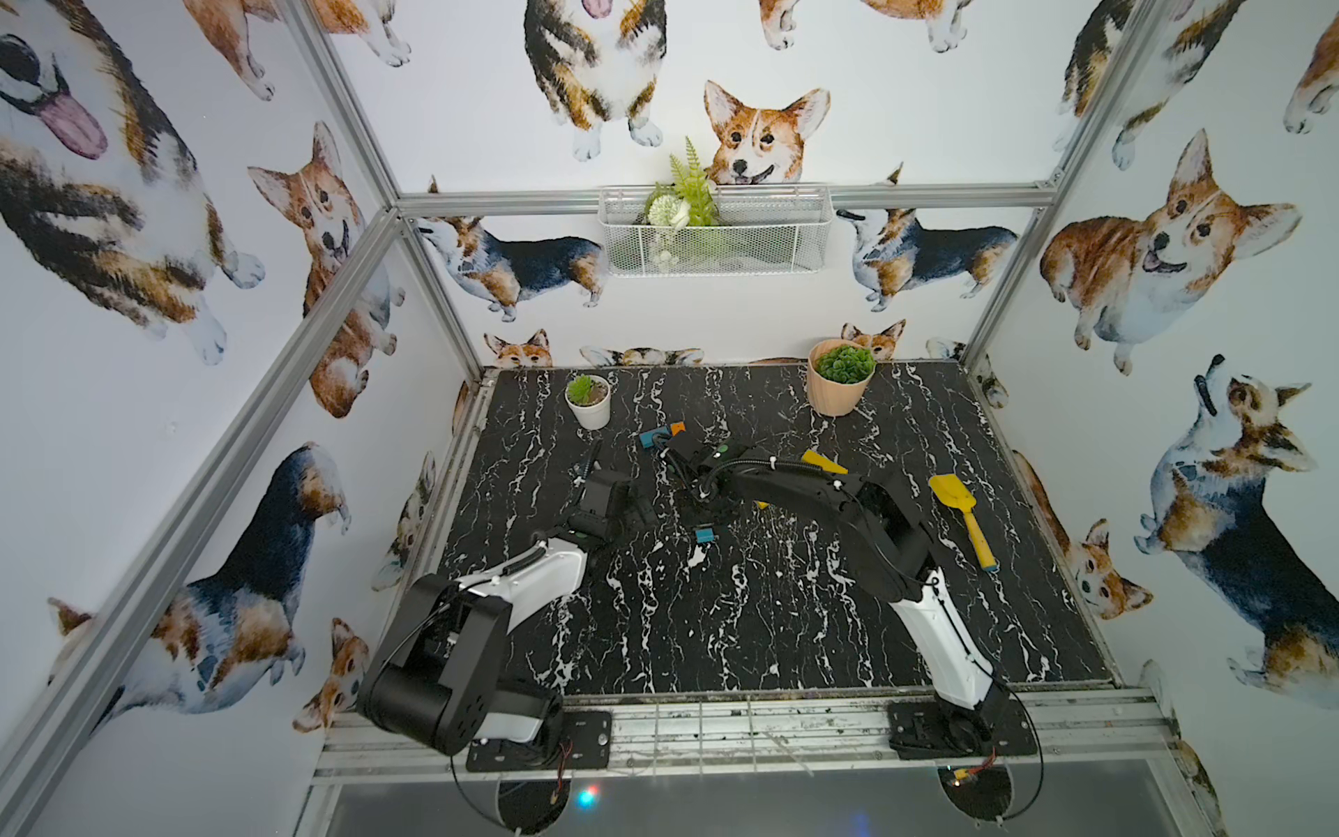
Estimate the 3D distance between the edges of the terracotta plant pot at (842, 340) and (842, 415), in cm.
16.1
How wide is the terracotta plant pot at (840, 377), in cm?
13.3
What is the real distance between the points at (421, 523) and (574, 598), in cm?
38.1
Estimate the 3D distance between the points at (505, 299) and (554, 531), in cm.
64.0
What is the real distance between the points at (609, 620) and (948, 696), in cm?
51.1
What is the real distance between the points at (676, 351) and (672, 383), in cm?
8.6
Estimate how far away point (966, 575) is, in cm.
91.7
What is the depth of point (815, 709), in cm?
79.0
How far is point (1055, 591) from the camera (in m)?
0.90
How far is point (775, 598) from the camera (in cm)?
88.8
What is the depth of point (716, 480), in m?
0.71
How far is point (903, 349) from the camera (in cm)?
126.2
